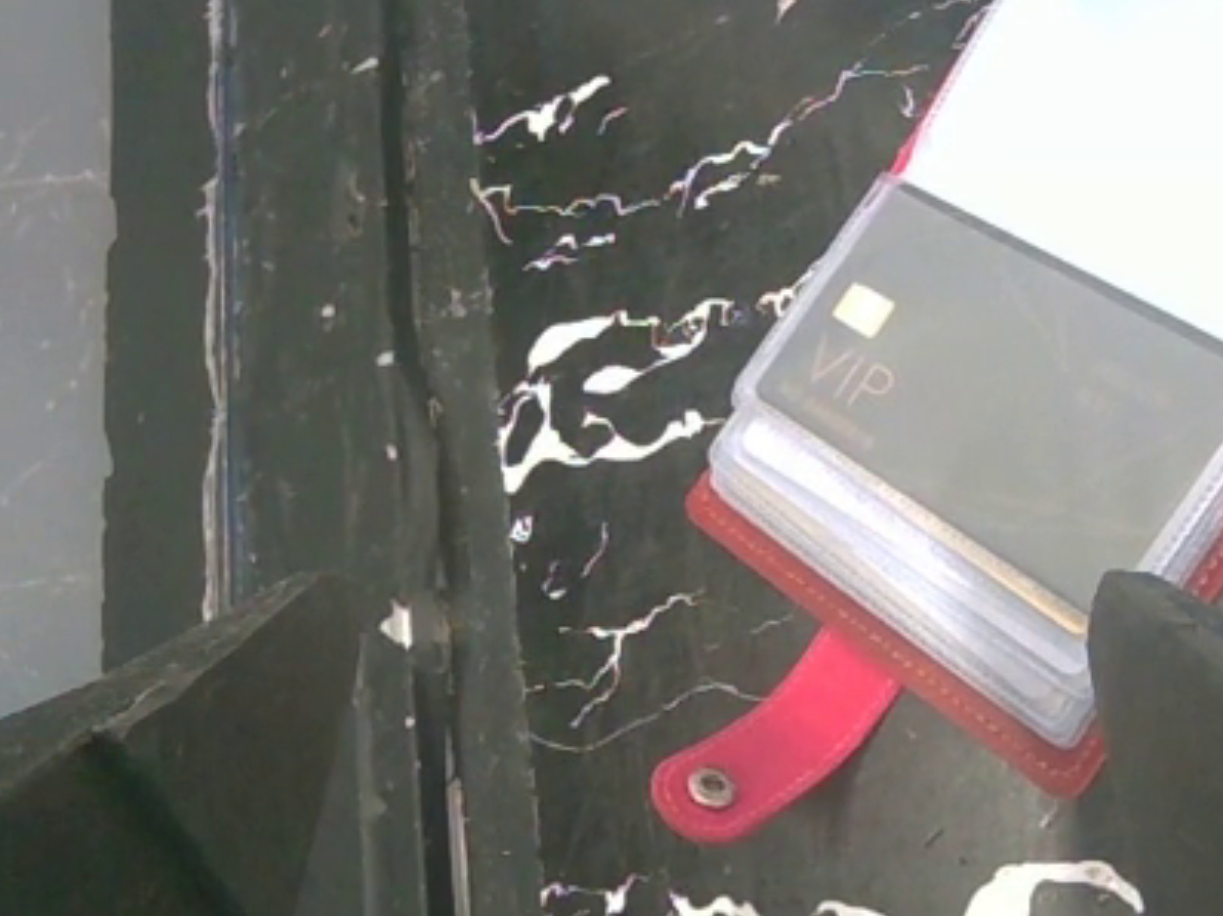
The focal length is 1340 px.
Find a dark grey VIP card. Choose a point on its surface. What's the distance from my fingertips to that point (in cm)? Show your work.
Where the fingertips would meet: pixel (719, 602), depth ~ 14.9 cm
Dark grey VIP card: pixel (1037, 404), depth ~ 24.6 cm
Forward = object depth - fingertip depth = 24.6 - 14.9 = 9.7 cm
Right of the fingertips ~ 5.7 cm
Down from the fingertips ~ -2.4 cm
Straight-line distance = sqrt(forward**2 + right**2 + down**2) = sqrt(9.7**2 + 5.7**2 + (-2.4)**2) = 11.5 cm
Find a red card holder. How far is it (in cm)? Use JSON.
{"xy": [794, 733], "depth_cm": 26.8}
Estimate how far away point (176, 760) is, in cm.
10.2
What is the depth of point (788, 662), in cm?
28.2
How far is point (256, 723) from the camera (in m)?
0.119
